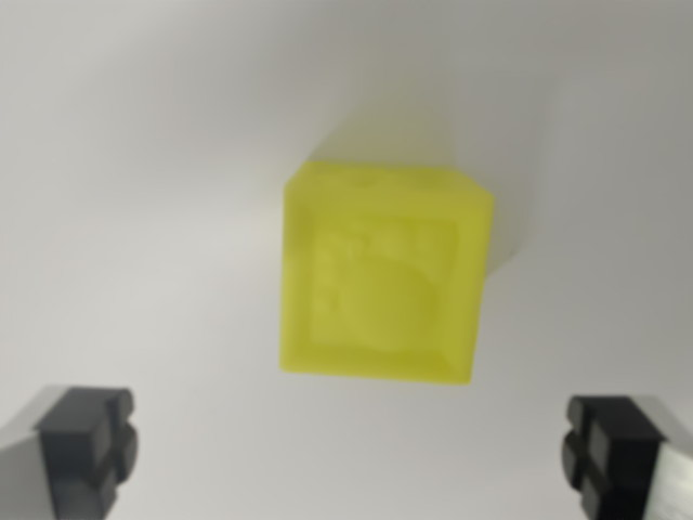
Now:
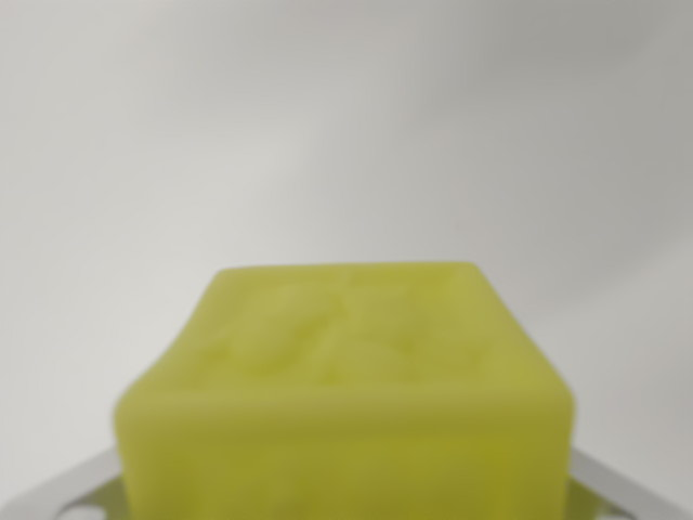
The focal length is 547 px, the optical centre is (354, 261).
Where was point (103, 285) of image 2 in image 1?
[17, 300]
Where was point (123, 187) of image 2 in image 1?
[51, 167]
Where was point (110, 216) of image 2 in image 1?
[31, 205]
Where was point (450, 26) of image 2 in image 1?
out of view
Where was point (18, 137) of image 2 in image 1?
out of view
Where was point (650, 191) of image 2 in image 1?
out of view
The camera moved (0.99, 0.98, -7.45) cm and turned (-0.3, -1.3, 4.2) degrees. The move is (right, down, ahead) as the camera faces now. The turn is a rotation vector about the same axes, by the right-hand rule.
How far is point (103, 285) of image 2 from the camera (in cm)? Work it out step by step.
Match in image 1: (17, 300)
Lens distortion: small
With the camera's turn undone = (17, 300) rotated by (0.3, 1.3, -4.2) degrees = (38, 320)
Shift in x = 38 - 103 = -65 px
Pixels from centre = 38 - 354 = -316 px
Depth = (focal length × move right - pixels from centre × move ahead) / shift = (547 × 0.99 - (-316) × (-7.45)) / (-65) = (541.53 - 2354.2) / (-65) = -1812.67 / (-65) = 27.9 cm
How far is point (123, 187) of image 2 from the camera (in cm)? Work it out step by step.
Match in image 1: (51, 167)
Lens distortion: small
With the camera's turn undone = (51, 167) rotated by (0.3, 1.3, -4.2) degrees = (61, 187)
Shift in x = 61 - 123 = -62 px
Pixels from centre = 61 - 354 = -293 px
Depth = (focal length × move right - pixels from centre × move ahead) / shift = (547 × 0.99 - (-293) × (-7.45)) / (-62) = (541.53 - 2182.85) / (-62) = -1641.32 / (-62) = 26.5 cm
